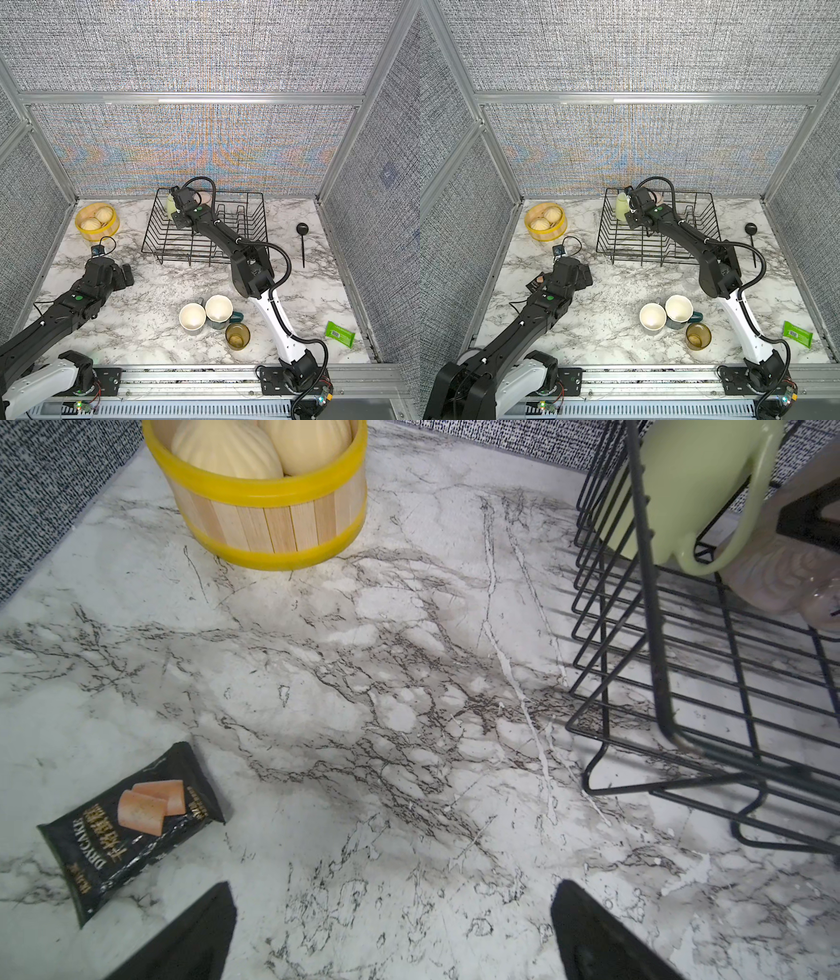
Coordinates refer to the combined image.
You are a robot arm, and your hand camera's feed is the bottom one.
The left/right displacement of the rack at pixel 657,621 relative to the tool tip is 10.6 cm to the right.
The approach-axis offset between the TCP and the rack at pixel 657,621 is 6.7 cm.
